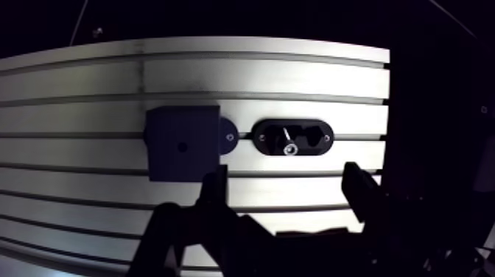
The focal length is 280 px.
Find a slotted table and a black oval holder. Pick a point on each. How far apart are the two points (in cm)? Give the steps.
Slotted table: at (295, 73), depth ≈ 33.9 cm
Black oval holder: at (292, 138), depth ≈ 31.6 cm
Difference in the image plane ≈ 8.1 cm
Depth difference = 33.9 - 31.6 = 2.3 cm
Straight-line distance = sqrt(difference in the image plane^2 + depth difference^2) = sqrt(8.1^2 + 2.3^2) = 8.4 cm
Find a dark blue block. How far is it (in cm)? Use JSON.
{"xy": [182, 144], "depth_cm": 28.2}
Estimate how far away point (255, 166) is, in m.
0.360
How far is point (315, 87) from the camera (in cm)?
34.3
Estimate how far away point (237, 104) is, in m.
0.346
